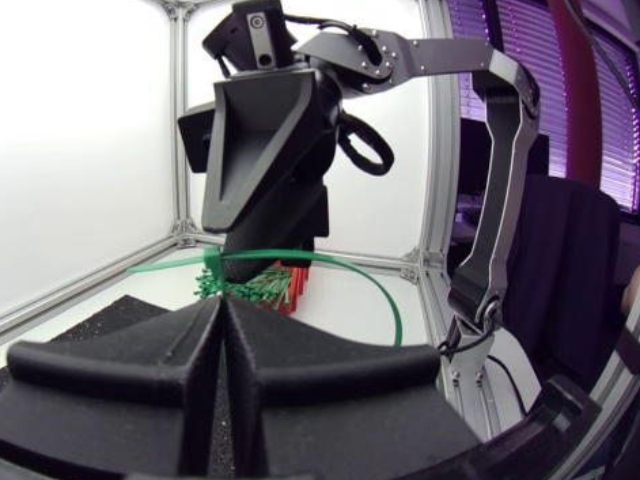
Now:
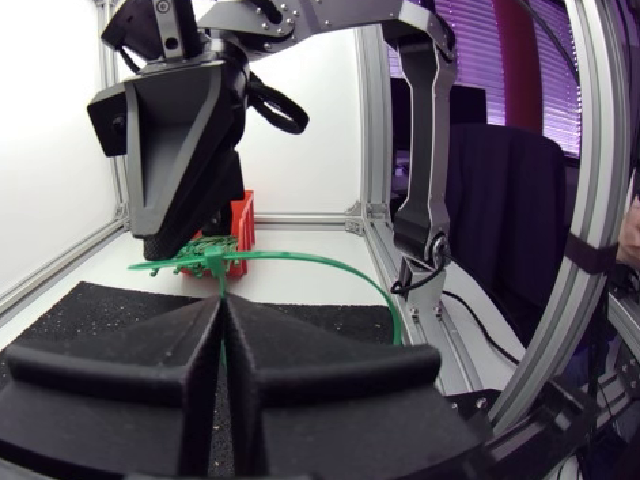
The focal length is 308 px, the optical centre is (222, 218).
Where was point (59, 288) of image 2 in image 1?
[100, 299]
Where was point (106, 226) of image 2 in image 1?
[159, 242]
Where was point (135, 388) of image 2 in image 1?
on the gripper
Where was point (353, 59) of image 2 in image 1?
[425, 93]
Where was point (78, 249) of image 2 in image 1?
[127, 261]
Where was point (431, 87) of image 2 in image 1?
[512, 142]
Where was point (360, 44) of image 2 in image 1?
[433, 79]
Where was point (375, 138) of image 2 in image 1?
[441, 182]
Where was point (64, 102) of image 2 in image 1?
[128, 113]
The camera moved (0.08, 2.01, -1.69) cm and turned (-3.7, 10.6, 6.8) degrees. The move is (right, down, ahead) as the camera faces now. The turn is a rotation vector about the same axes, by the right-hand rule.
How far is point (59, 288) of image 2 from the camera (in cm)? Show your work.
In image 1: (100, 299)
Lens distortion: too large to triangulate
Depth by eye ≈ 59.2 cm
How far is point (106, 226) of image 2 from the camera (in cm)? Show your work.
In image 1: (159, 242)
Lens distortion: small
With the camera's turn undone = (159, 242) rotated by (3.7, -10.6, -6.8) degrees = (99, 234)
Shift in y = 234 - 226 = 8 px, too small to triangulate
Depth by eye ≈ 85.9 cm
